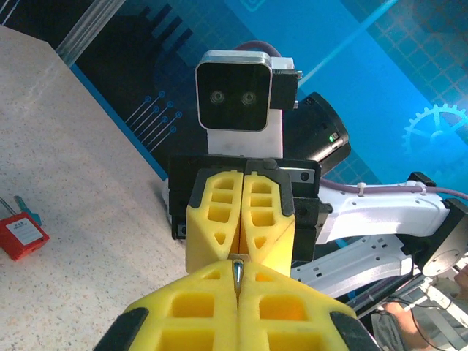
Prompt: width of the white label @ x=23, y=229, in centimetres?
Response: 3.0 centimetres or so.

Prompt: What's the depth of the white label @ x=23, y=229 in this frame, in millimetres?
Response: I'd say 328 millimetres.

